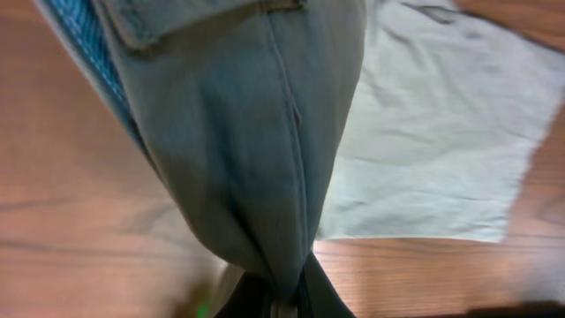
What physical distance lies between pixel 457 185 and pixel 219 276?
33.1 centimetres

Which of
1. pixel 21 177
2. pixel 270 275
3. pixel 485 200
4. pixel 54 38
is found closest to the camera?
pixel 270 275

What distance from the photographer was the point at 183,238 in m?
0.347

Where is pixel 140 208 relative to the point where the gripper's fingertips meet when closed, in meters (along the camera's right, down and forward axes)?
(-0.165, 0.023, 0.236)

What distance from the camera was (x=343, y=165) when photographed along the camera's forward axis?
0.346 m

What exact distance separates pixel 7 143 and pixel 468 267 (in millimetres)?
595

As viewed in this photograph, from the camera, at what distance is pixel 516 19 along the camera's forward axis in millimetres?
326

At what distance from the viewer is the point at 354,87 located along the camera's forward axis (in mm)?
322

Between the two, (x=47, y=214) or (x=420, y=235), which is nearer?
(x=47, y=214)

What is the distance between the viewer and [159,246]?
0.346 metres

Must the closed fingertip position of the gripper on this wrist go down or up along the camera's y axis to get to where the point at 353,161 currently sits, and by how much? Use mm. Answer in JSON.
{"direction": "up", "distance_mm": 32}

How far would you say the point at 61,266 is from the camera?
33.8 cm

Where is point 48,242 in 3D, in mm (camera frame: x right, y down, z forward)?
(-272, 96, 328)

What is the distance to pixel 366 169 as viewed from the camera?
0.351 metres

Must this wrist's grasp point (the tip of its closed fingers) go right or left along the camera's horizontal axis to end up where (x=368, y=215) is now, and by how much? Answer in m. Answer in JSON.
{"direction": "right", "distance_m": 0.110}

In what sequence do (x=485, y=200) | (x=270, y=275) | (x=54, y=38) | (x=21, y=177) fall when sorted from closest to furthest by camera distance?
(x=270, y=275) < (x=54, y=38) < (x=21, y=177) < (x=485, y=200)

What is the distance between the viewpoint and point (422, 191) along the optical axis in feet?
1.208

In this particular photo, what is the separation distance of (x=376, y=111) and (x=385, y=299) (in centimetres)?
27.1

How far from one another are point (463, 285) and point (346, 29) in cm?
40.1

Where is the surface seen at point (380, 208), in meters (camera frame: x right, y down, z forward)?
(0.123, 0.063, 0.368)

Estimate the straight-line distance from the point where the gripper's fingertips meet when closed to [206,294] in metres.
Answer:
0.326

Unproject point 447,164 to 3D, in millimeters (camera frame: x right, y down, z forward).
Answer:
(208, 6, 363)

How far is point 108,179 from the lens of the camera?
0.318 m

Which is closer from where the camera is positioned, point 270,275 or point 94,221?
point 270,275

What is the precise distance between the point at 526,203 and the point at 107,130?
544mm

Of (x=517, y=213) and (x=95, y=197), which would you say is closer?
(x=95, y=197)

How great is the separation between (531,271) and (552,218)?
8.9 cm
